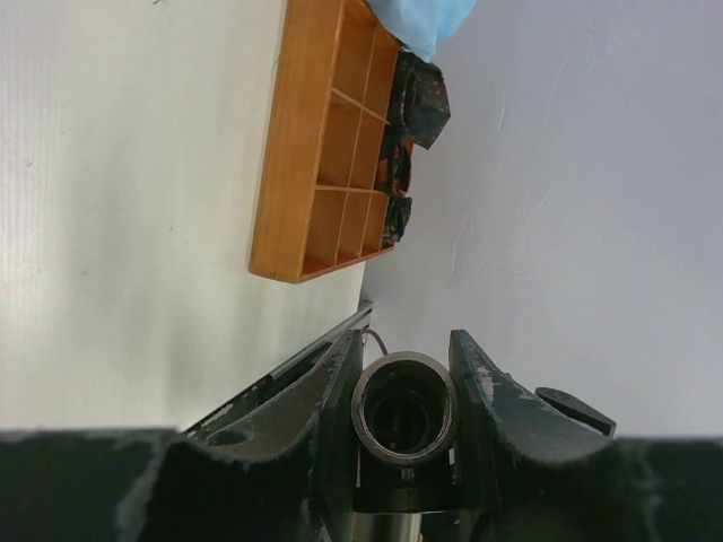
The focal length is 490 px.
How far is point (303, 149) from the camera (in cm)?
41.5
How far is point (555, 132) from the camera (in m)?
0.789
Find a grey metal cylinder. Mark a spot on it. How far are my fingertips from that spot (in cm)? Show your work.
Where the fingertips would meet: pixel (406, 333), depth: about 14.9 cm
Grey metal cylinder: pixel (403, 394), depth: about 12.7 cm
Ahead = object depth - fingertip depth = 12.7 - 14.9 = -2.2 cm
Right of the fingertips: about 0.0 cm
Down from the fingertips: about 1.3 cm
Straight-line distance = sqrt(ahead^2 + right^2 + down^2) = sqrt((-2.2)^2 + 0.0^2 + 1.3^2) = 2.6 cm
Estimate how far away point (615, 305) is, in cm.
81.5
